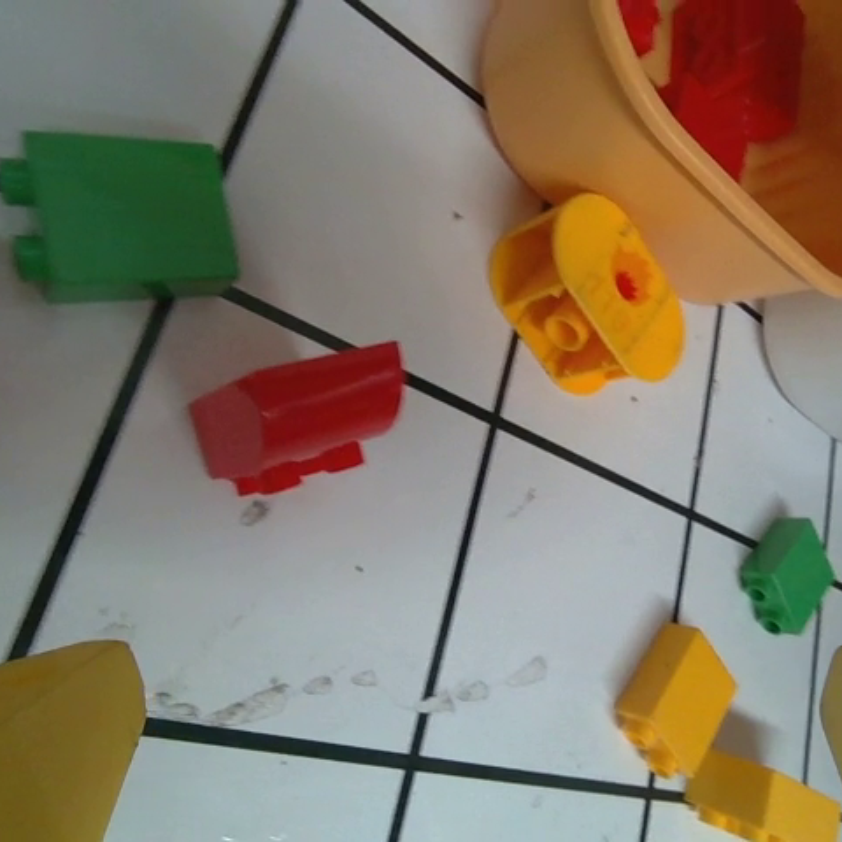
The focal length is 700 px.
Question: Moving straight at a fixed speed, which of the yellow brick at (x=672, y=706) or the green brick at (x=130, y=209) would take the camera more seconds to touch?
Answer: the yellow brick

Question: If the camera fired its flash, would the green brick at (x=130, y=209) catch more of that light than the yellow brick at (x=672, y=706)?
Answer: yes

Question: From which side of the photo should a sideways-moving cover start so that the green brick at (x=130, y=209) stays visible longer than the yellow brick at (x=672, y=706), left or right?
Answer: right

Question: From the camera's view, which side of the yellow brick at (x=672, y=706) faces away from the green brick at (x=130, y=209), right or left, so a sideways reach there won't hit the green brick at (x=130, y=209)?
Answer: right

